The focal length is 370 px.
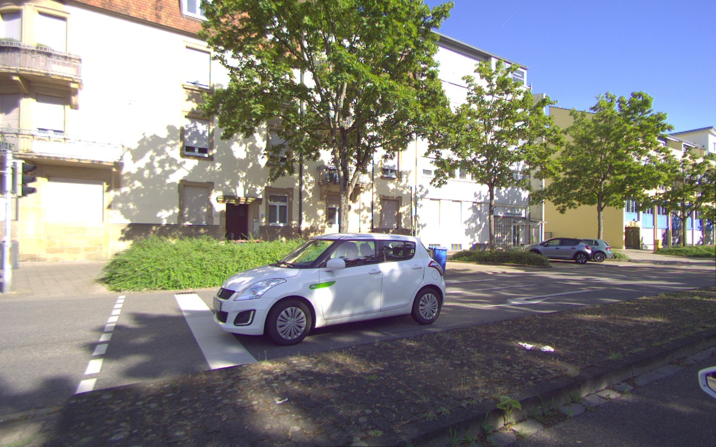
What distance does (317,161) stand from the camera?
22269 millimetres

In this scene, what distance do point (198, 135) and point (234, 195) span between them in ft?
11.3

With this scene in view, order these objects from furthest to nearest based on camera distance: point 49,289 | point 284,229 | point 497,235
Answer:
point 497,235 → point 284,229 → point 49,289

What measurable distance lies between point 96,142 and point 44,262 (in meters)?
5.46

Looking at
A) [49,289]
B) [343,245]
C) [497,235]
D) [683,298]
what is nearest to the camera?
[343,245]

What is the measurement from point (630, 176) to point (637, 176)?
0.36 m

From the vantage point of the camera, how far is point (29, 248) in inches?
614

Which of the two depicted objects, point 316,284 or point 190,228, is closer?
point 316,284

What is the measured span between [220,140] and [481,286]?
50.5 feet

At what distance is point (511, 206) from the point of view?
106ft

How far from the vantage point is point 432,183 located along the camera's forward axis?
23.2 metres

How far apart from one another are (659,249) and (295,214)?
114 ft

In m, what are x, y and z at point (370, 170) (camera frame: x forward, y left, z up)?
(24.27, -0.66, 3.53)

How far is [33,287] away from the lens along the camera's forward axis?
9.46 meters

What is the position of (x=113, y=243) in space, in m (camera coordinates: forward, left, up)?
(17.04, 11.45, -0.79)

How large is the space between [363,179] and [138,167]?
12505mm

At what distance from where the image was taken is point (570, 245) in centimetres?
2212

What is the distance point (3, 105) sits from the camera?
15.8 metres

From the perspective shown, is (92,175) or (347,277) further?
(92,175)

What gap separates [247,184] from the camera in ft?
66.4

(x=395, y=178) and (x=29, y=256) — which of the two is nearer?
(x=29, y=256)

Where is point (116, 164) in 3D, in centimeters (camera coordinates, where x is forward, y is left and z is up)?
(1659, 1104, 267)

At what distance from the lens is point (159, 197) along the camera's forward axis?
1805 cm
